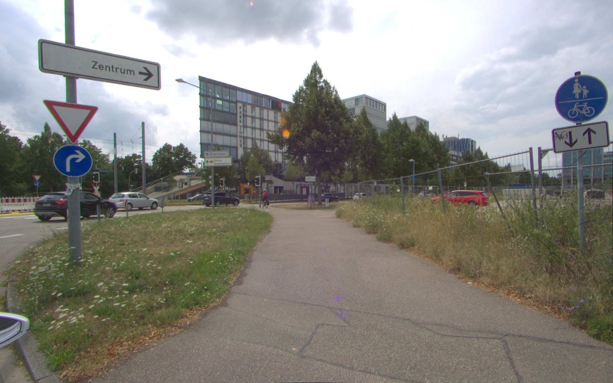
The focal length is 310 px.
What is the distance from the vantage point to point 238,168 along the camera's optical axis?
241ft

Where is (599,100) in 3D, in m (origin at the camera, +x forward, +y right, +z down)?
(4.15, 3.88, -1.23)

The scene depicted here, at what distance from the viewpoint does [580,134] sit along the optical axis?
4.11m

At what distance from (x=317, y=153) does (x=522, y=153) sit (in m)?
25.6

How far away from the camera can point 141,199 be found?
85.2 ft

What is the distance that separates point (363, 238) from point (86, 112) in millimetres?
7534

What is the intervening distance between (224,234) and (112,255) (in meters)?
3.61

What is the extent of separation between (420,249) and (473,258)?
5.32ft

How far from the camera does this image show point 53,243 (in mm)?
8026

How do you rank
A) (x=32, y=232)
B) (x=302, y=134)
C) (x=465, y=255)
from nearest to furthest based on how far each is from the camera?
1. (x=465, y=255)
2. (x=32, y=232)
3. (x=302, y=134)

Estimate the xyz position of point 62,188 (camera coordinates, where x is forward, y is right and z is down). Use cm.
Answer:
(7670, -5977, -201)

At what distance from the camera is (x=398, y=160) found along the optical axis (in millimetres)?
48946

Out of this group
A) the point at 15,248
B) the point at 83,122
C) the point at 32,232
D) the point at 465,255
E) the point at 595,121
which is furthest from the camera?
the point at 32,232

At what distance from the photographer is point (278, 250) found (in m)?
8.14

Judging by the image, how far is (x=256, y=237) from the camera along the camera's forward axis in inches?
389

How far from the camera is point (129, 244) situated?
26.5 feet

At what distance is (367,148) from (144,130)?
2624 centimetres

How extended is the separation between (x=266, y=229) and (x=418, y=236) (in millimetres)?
6558

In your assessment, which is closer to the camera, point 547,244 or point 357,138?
point 547,244

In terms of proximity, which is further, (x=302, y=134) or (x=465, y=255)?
(x=302, y=134)

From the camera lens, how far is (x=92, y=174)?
6.46m

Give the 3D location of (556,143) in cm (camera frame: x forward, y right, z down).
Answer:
(426, 339, -71)
